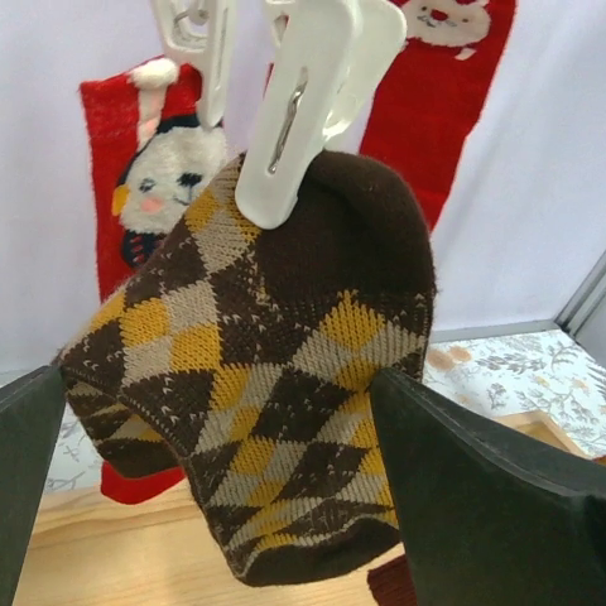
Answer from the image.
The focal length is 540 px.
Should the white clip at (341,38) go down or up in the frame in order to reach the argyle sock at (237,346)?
down
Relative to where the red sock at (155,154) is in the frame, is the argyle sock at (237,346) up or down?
down
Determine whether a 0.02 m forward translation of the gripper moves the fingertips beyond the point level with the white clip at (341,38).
no
